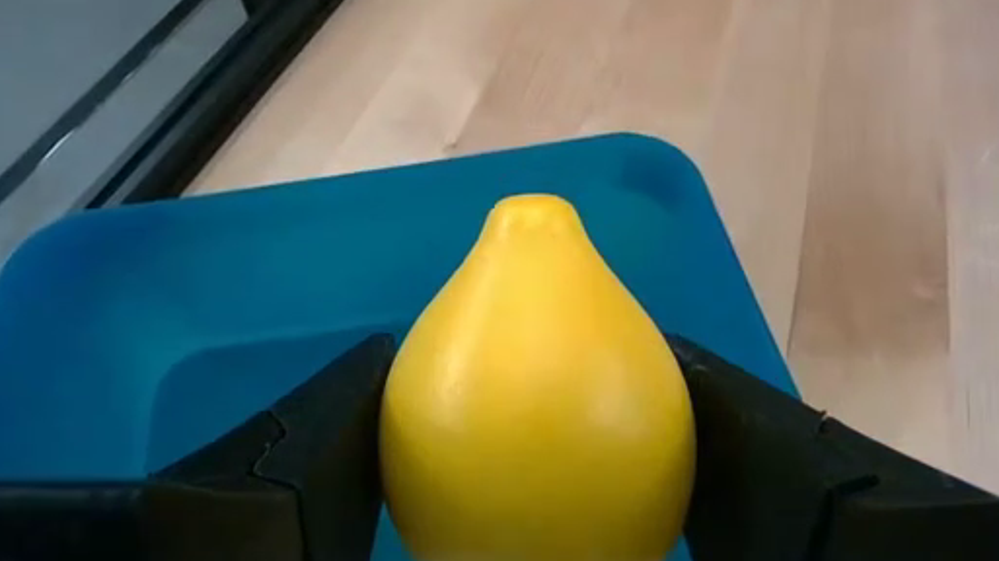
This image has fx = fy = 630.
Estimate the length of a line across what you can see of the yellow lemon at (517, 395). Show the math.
Real size: about 3.8 cm
Edge pixels: (384, 397), (685, 394)
Apparent size = sqrt((685 - 384)^2 + (397 - 394)^2) = 301 px
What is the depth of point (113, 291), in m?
0.178
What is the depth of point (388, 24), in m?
0.322
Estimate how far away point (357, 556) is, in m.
0.083
